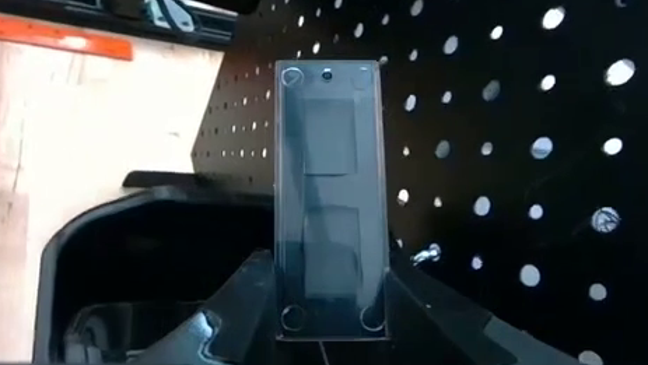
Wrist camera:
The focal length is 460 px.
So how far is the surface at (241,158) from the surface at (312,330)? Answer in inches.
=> approximately 9 inches
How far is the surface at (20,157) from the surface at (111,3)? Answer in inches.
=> approximately 10 inches
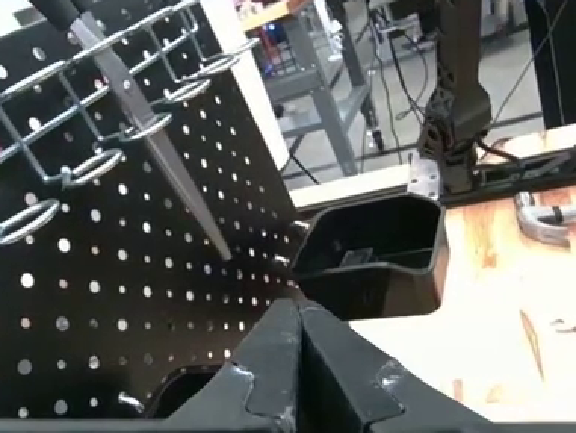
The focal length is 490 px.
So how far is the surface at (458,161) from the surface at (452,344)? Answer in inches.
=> approximately 12 inches
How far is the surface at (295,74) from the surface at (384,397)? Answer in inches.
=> approximately 98 inches
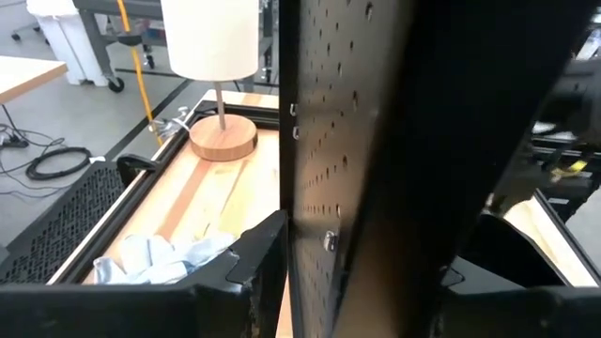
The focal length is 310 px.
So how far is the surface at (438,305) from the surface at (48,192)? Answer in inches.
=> approximately 90 inches
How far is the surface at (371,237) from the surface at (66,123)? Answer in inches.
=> approximately 121 inches
